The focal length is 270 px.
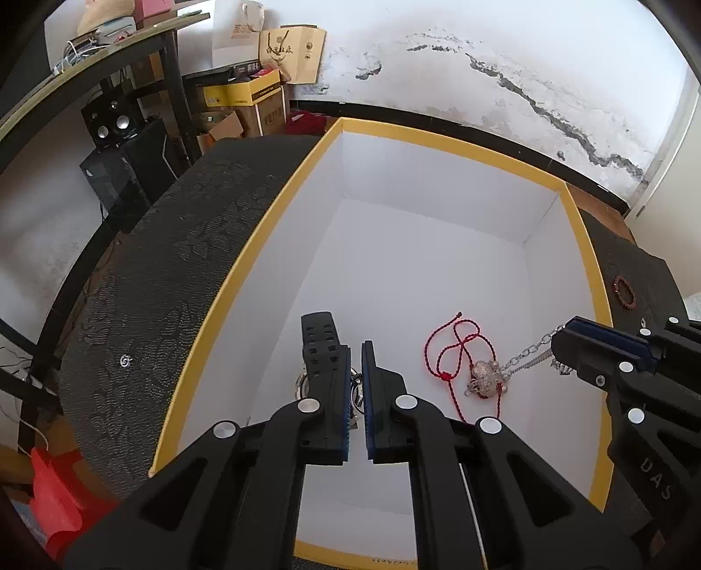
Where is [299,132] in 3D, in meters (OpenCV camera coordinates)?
(-0.263, -0.770, 1.185)

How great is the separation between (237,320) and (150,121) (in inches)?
37.97

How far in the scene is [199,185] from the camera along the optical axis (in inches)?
13.04

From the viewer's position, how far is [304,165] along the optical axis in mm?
179

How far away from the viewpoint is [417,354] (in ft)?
0.702

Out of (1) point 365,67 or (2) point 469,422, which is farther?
(1) point 365,67

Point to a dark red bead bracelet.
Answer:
(624, 292)

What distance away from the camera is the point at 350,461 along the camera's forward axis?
0.168 meters

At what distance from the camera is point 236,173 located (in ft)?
1.134

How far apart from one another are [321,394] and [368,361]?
0.025 metres

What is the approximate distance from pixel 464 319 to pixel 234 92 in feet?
3.875

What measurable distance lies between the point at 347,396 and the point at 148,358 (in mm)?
228

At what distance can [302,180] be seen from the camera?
181 millimetres

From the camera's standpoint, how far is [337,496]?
0.152 metres

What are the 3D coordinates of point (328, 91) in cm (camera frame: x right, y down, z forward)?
(-13.2, -109.9, 124.3)

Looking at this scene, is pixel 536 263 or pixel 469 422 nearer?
pixel 469 422

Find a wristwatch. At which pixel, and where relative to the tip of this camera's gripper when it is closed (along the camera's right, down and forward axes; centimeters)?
(318, 342), offset (-1.7, -0.4, 0.9)

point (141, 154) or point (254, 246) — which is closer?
point (254, 246)

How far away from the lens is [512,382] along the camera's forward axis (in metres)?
0.199

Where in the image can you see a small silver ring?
[126,361]
